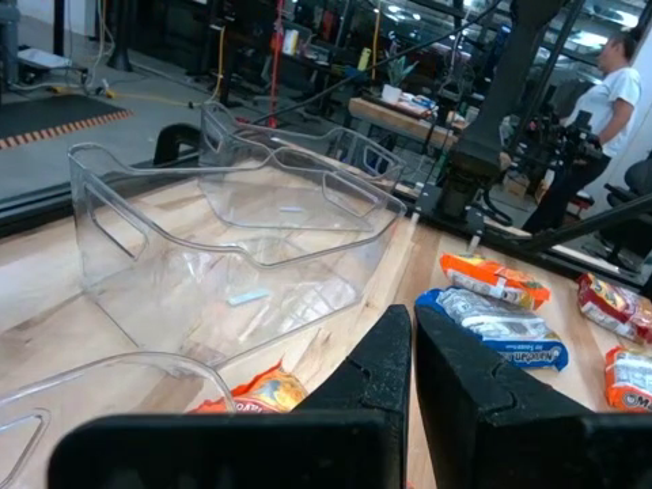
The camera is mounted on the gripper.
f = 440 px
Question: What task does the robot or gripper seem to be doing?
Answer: Sorting packets into clear bins

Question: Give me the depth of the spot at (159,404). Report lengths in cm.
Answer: 29.5

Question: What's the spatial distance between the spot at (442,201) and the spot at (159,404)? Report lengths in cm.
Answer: 59.4

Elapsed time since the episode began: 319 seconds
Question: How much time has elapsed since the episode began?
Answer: 319 seconds have elapsed since the episode began.

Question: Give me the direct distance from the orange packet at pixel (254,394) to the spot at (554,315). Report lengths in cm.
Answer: 47.3

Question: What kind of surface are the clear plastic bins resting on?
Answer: They are resting on a light wooden tabletop.

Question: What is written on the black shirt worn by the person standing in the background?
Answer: The person's shirt is white, not black, and no writing can be made out on it.

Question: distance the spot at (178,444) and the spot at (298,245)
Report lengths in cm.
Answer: 52.5

